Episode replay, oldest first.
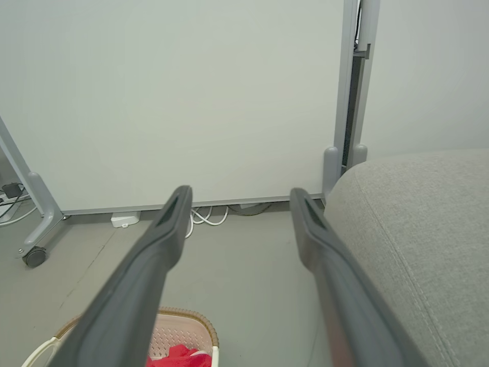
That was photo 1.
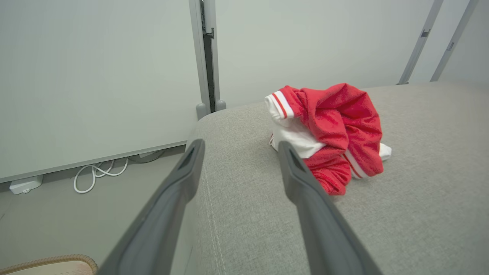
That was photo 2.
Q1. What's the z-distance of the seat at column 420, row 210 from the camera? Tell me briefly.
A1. I'd estimate 20.6 centimeters.

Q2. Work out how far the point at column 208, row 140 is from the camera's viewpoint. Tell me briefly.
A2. Maybe 35.8 centimeters.

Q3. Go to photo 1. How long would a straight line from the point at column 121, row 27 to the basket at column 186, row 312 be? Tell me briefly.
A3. Roughly 62.7 centimeters.

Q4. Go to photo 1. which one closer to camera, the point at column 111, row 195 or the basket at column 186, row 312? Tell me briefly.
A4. The basket at column 186, row 312, it seems.

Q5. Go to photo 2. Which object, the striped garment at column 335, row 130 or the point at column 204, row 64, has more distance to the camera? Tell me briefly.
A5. The point at column 204, row 64 is more distant.

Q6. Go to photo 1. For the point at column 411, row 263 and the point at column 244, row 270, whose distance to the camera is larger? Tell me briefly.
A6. The point at column 244, row 270.

